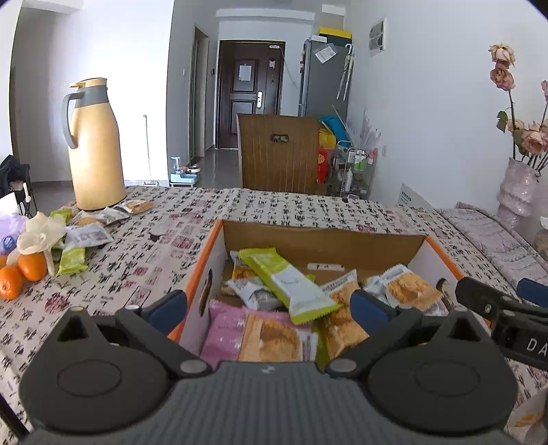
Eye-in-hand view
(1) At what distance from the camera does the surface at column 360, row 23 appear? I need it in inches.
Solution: 77.7 in
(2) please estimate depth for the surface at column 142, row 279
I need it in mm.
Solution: 326 mm
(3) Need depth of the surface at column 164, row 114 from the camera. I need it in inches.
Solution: 90.8 in
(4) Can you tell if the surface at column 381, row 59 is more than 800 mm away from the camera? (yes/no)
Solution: yes
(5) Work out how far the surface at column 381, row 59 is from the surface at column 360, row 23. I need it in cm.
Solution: 89.3 cm
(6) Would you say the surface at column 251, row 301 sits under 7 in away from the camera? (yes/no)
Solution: no
